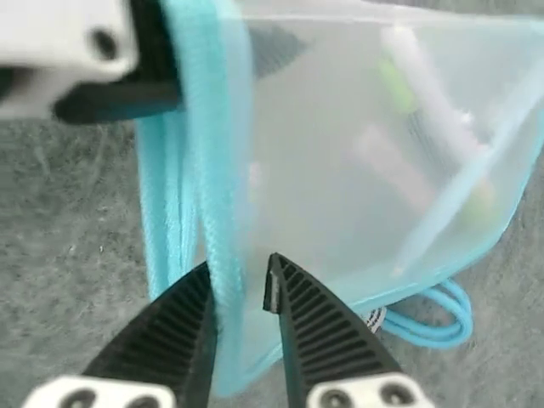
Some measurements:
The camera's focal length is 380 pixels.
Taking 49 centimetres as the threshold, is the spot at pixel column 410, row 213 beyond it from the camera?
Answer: No.
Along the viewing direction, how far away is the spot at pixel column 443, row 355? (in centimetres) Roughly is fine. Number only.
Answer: 23
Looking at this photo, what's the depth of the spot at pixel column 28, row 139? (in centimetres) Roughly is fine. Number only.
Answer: 17
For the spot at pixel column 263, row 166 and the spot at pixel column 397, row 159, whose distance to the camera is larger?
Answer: spot at pixel column 397, row 159
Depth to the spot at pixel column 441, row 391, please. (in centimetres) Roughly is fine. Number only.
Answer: 23
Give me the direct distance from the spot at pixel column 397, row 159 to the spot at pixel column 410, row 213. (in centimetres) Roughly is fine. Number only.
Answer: 3
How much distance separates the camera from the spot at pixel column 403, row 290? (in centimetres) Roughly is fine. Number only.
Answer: 21
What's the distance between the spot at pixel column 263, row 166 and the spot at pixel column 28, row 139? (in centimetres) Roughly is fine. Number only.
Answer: 10
